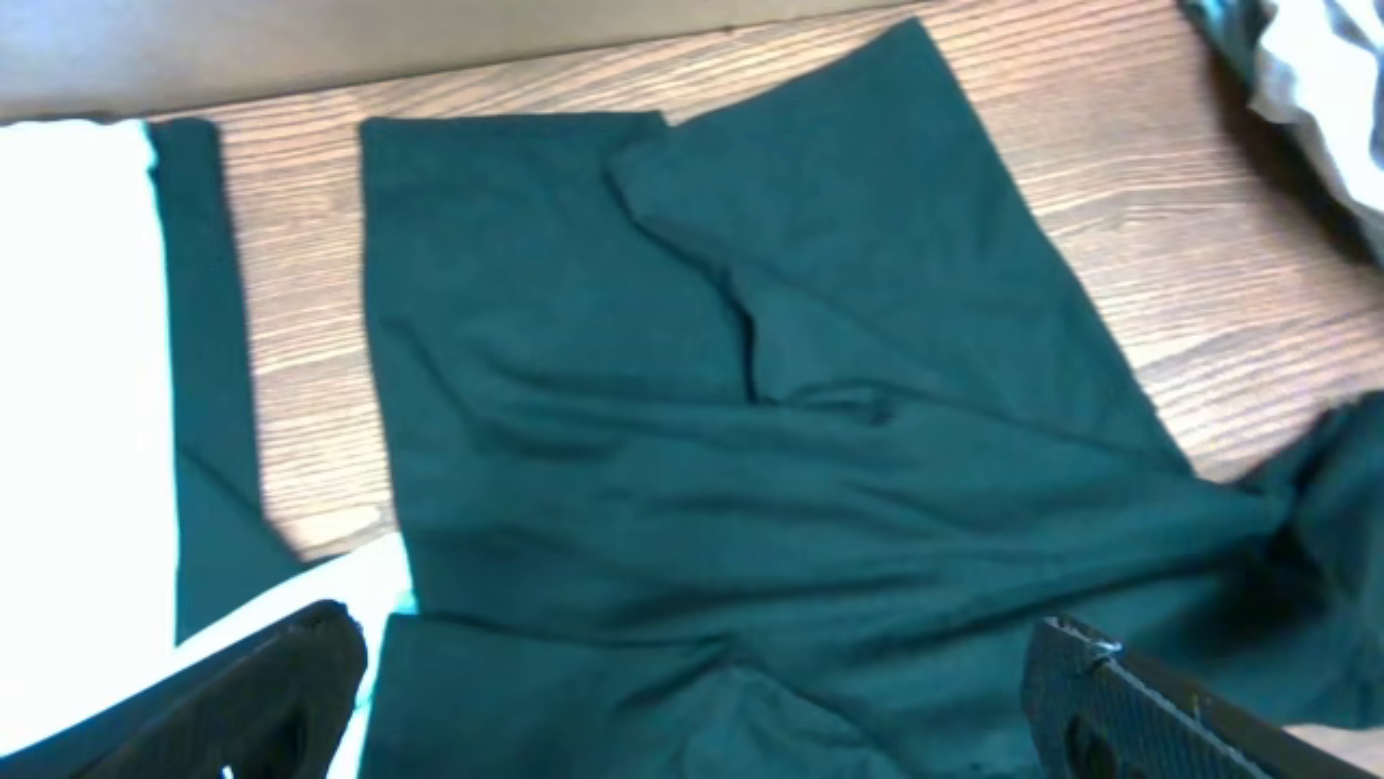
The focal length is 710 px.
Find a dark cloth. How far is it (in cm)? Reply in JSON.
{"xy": [238, 561], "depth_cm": 36.4}
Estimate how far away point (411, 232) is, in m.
0.41
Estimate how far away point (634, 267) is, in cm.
42.2
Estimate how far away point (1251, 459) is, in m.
0.43
